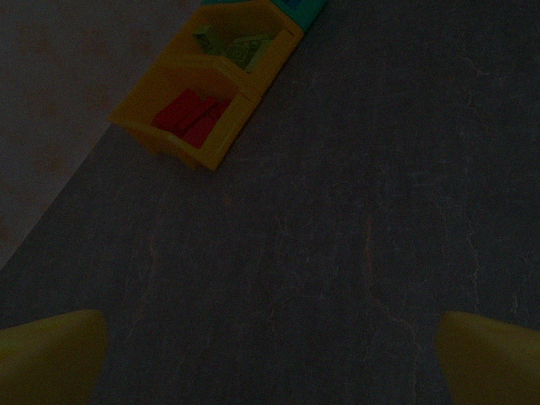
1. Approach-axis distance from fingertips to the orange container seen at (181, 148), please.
12.1 in
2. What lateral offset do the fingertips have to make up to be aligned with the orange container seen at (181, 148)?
4.1 in left
